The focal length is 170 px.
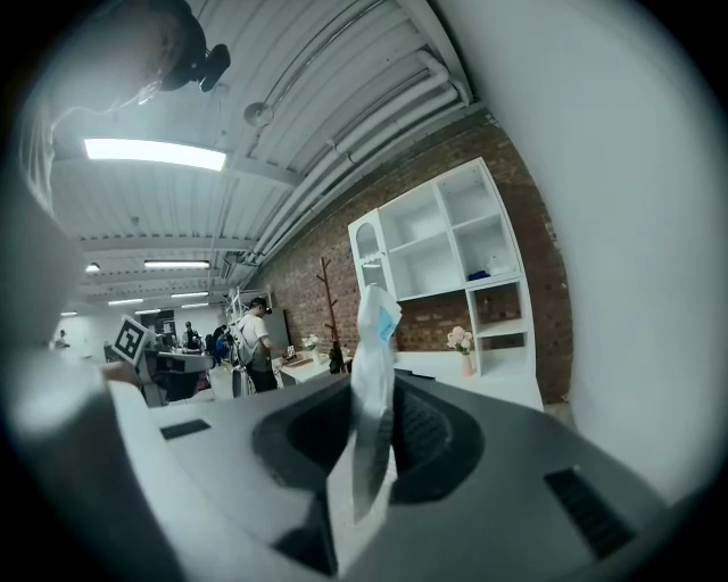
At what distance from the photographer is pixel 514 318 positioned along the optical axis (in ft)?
2.842

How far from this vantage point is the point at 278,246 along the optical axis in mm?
2561

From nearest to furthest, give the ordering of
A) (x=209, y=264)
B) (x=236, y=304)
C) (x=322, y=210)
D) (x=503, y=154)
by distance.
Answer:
(x=503, y=154) → (x=322, y=210) → (x=209, y=264) → (x=236, y=304)

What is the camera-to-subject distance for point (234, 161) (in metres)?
1.107

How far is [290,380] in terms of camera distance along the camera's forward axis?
179.8 centimetres

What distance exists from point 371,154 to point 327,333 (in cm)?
200.1

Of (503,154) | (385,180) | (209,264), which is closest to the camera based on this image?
(503,154)

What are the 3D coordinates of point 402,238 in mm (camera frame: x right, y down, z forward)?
(259, -407, 1276)

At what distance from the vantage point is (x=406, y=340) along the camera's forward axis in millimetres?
1400

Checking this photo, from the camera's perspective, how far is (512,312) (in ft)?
2.940

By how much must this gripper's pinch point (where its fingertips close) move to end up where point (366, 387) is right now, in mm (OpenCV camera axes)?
(6, 1, -17)

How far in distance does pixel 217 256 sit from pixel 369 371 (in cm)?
456.9

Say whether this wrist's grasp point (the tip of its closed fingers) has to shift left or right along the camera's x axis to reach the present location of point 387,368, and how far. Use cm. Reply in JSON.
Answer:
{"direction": "right", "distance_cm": 1.8}

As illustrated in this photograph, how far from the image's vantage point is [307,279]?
2279 millimetres

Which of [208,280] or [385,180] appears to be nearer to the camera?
[385,180]

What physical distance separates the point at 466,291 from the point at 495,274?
0.554 ft

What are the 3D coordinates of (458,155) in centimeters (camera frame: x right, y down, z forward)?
(67.7, -101.9, 100.0)

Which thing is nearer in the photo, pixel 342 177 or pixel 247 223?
pixel 342 177

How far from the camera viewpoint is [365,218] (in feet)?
3.853

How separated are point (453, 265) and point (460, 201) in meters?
0.432

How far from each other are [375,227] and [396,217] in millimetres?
260

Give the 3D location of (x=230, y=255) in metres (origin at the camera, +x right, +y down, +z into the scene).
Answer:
(-2.980, -0.777, 3.095)

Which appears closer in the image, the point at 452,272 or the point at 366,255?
the point at 452,272

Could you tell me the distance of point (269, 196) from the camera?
77.25 inches

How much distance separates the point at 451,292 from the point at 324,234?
1.565 meters

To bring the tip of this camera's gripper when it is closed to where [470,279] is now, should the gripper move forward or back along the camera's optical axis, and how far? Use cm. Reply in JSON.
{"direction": "forward", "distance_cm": 77.4}

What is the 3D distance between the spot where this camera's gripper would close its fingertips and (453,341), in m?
0.890
